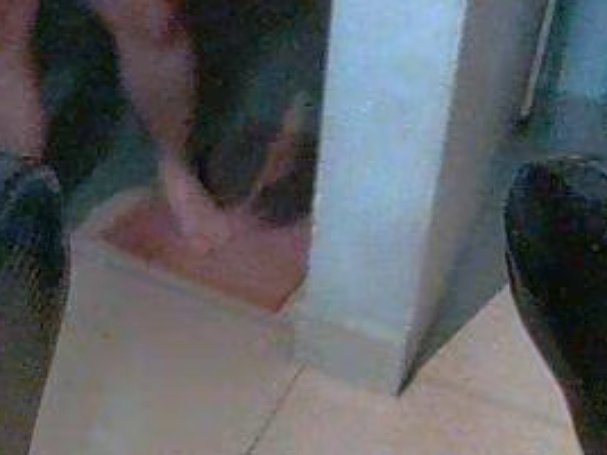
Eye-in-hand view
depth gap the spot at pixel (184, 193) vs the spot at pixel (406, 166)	333 mm.
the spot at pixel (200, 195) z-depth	1386 mm.
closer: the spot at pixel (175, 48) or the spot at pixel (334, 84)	The spot at pixel (334, 84).
